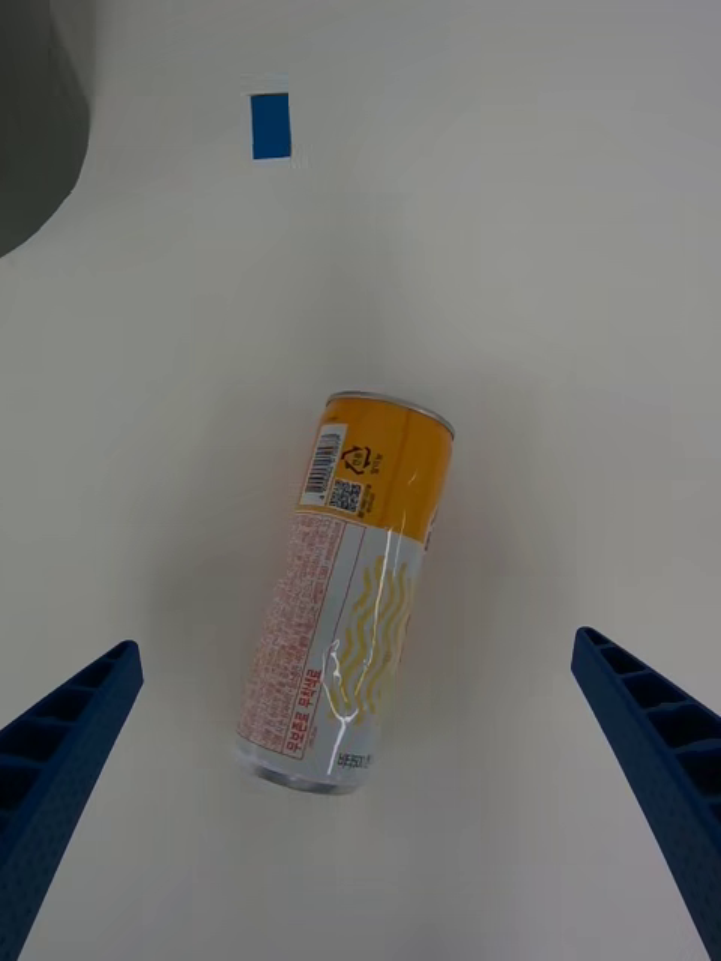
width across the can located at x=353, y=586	46 millimetres
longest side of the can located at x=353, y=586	131 millimetres
